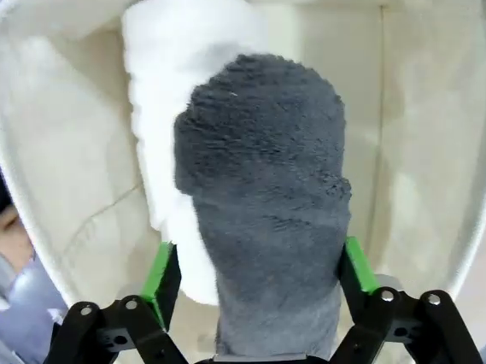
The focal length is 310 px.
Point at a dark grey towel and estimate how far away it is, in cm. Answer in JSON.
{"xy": [266, 211], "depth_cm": 10.4}
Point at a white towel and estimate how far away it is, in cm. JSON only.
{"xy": [172, 66], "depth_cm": 14.5}
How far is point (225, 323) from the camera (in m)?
0.127
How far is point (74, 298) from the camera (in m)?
0.143
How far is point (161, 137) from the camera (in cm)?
16.1
